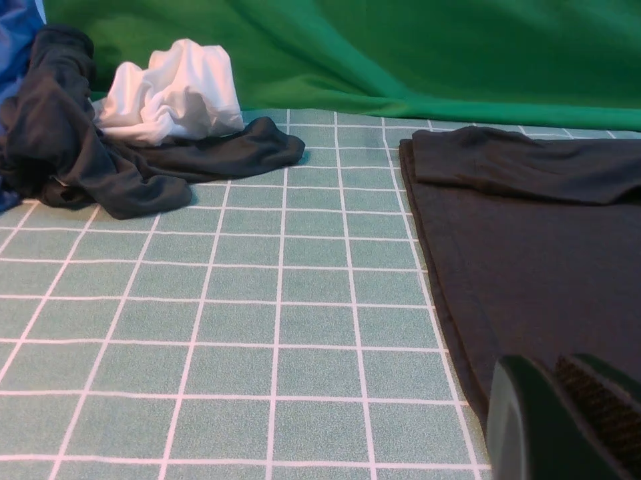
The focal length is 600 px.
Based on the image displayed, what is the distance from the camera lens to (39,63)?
49.4 centimetres

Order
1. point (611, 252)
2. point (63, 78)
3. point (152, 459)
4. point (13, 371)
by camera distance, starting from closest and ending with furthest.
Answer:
point (152, 459), point (13, 371), point (611, 252), point (63, 78)

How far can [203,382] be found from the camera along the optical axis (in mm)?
316

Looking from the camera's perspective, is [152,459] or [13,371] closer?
[152,459]

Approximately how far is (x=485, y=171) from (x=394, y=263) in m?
0.143

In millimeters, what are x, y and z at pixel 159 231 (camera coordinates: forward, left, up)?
(436, 116, 7)

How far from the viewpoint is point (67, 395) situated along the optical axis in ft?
0.998

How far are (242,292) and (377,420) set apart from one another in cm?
12.6

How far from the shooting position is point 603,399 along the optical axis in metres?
0.096

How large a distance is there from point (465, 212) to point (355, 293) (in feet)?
0.447

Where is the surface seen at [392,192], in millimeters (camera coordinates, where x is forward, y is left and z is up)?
(505, -60, 40)

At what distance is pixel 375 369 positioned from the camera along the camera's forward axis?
0.330 metres

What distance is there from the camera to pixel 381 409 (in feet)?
1.005

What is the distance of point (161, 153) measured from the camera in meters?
0.503

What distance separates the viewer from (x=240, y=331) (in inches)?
13.84

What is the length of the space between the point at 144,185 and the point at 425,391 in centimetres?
25.7

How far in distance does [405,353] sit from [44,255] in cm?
24.8

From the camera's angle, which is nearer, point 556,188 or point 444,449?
point 444,449

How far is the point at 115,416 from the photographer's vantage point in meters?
0.294

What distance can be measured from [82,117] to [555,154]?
39.0cm

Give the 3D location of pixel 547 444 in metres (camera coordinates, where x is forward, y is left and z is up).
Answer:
(0.089, -0.033, -0.030)

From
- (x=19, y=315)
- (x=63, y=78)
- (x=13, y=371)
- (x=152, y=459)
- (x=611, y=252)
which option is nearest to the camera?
(x=152, y=459)
